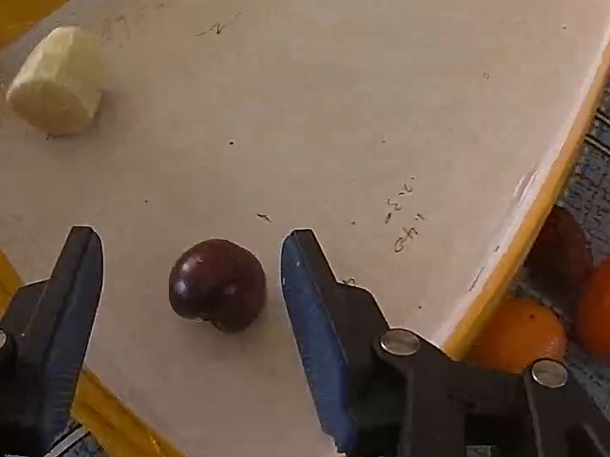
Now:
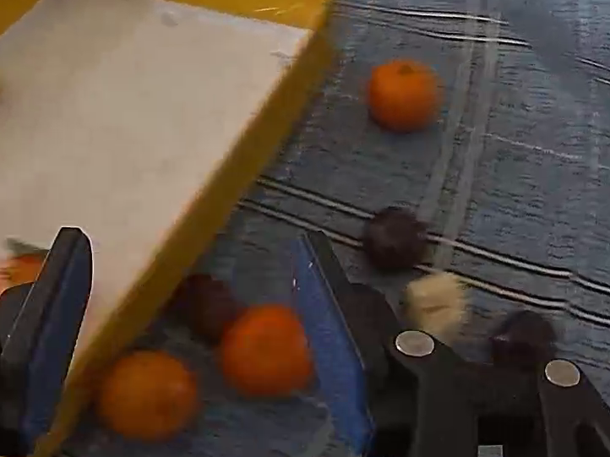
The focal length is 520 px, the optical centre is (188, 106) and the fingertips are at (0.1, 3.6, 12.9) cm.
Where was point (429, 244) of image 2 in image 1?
out of view
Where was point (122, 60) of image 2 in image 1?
out of view
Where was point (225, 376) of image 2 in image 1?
[587, 334]
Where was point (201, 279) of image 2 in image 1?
[561, 216]
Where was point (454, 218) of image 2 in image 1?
out of view
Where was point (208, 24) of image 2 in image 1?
out of view
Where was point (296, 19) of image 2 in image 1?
out of view
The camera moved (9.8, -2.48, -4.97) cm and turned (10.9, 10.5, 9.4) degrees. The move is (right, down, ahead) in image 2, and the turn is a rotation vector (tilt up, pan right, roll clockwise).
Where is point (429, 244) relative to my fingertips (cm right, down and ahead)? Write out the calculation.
Same point in image 1: out of view, so can't triangulate
Depth by eye: about 20.5 cm
Right of the camera: about 10.6 cm
Down from the camera: about 6.0 cm
From the fingertips = (right, down, depth) - fingertips = (10.6, 6.0, 20.5) - (0.1, 3.6, 12.9) = (10.5, 2.4, 7.6) cm
Between the fingers? no
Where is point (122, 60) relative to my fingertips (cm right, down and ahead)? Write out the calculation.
Same point in image 1: out of view, so can't triangulate
Depth by eye: about 33.2 cm
Right of the camera = (x - centre x) * depth / focal length = (122 - 188) * 33.2 / 520 = -4.2 cm
Down from the camera = (y - centre y) * depth / focal length = (60 - 106) * 33.2 / 520 = -2.9 cm
From the fingertips = (right, down, depth) - fingertips = (-4.2, -2.9, 33.2) - (0.1, 3.6, 12.9) = (-4.3, -6.5, 20.3) cm
Between the fingers? no
